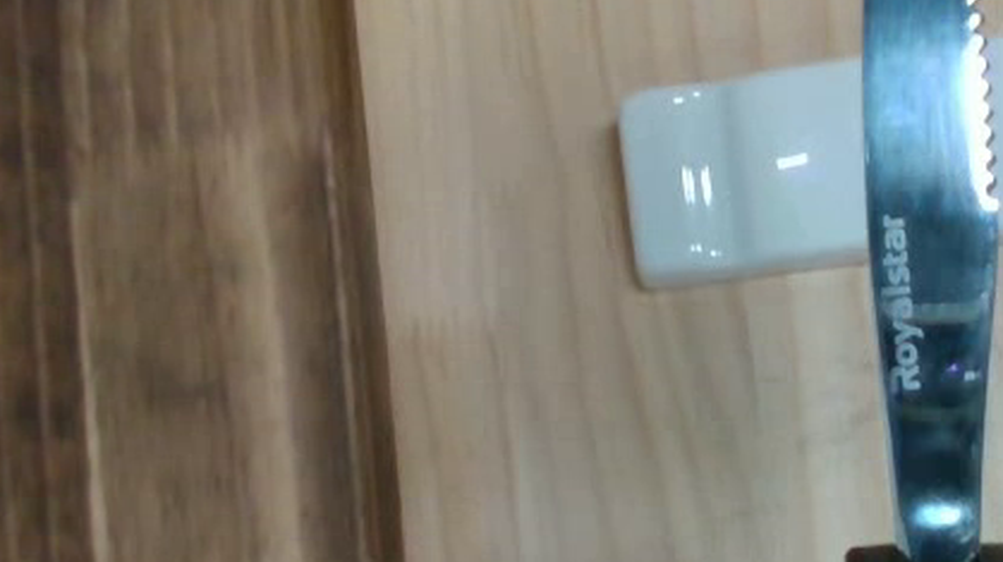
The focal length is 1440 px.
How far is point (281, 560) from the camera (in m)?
0.242
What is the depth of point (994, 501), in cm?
32.7
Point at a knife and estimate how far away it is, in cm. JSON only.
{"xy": [932, 202], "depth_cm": 17.9}
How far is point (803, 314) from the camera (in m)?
0.339
